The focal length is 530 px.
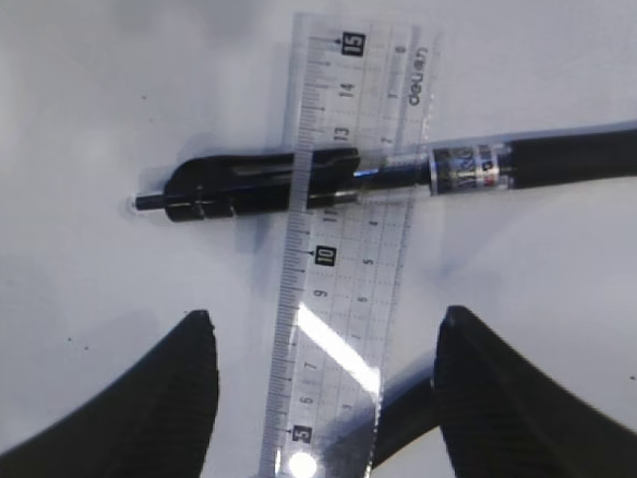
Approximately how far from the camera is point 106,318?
0.507ft

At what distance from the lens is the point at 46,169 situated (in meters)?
0.143

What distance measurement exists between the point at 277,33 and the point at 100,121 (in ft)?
0.167

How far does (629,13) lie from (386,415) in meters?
0.115

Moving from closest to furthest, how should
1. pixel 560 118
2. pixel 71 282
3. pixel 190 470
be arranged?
pixel 190 470
pixel 560 118
pixel 71 282

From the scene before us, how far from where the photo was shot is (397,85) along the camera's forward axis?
125 millimetres

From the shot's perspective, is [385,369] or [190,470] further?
[385,369]

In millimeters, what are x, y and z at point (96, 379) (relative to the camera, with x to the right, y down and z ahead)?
(-65, 41, 161)

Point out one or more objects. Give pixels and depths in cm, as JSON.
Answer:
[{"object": "ruler", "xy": [343, 254], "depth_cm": 13.2}]

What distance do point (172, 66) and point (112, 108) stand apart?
2.0cm

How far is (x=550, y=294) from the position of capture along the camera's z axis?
139 millimetres

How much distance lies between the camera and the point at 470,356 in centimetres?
9.6

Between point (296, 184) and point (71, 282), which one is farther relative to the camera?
point (71, 282)

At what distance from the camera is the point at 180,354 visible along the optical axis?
96 mm

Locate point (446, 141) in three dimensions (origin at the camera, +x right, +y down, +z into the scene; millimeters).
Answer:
(32, -24, 131)

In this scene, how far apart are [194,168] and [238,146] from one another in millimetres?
12

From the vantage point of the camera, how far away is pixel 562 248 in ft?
0.442

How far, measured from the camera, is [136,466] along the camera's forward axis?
0.245ft
